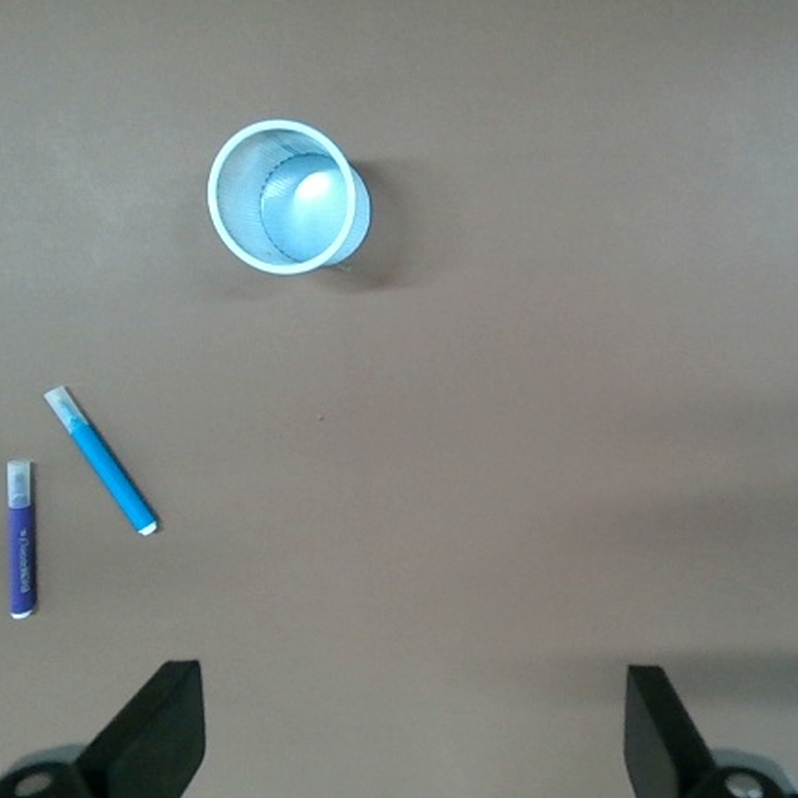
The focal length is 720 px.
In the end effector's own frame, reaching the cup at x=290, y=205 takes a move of 0.116 m left, 0.174 m up and 0.378 m forward.
